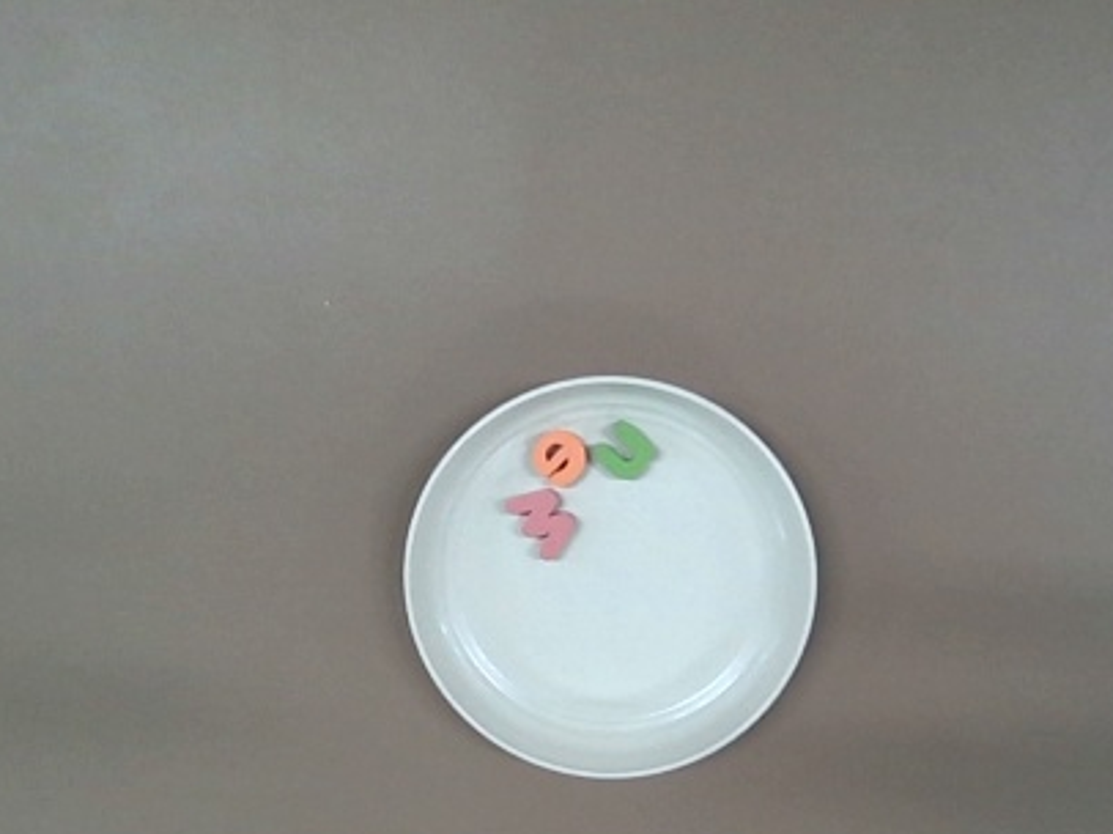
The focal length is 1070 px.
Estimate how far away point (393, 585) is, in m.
0.539
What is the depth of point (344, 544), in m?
0.535
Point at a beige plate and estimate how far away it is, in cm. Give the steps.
Pixel: (629, 651)
Endpoints: (401, 577), (818, 577)
Apparent span = 818 - 401 = 417 px
Actual span ~ 20.1 cm
Distance = focal length * actual span / apparent span = 1070 * 20.1 / 417 = 51.6 cm
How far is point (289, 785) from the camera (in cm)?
56.5
